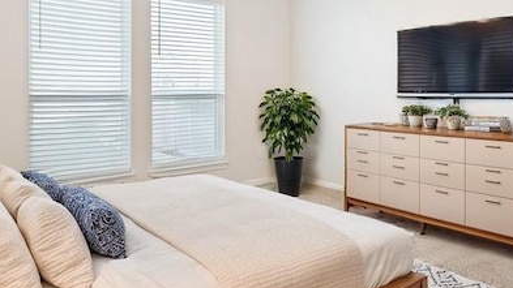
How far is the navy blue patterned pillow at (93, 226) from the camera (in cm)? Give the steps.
Endpoints: (77, 186), (121, 258)
Actual size ≈ 33.4 cm
Apparent size = √((121 - 77)² + (258 - 186)²) = 84 px
Focal length ≈ 430 px
Distance from the camera = focal length · actual size / apparent size = 430 · 33.4 / 84 = 171.0 cm
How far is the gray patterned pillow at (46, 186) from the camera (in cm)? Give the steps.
Endpoints: (21, 171), (62, 202)
Actual size ≈ 24.8 cm
Apparent size = √((62 - 21)² + (202 - 171)²) = 51 px
Distance from the camera = focal length · actual size / apparent size = 430 · 24.8 / 51 = 209.1 cm
